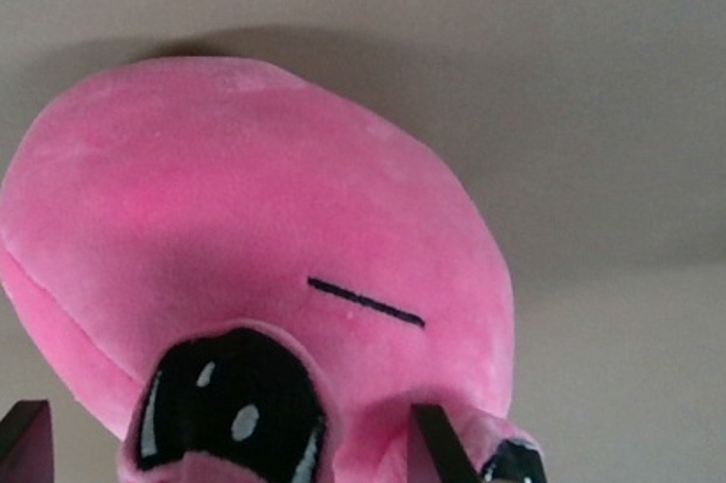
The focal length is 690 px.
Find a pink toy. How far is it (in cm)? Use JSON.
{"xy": [244, 267], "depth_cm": 16.8}
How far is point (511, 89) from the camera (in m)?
0.29
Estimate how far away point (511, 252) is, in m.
0.33
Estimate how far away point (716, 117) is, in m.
0.30
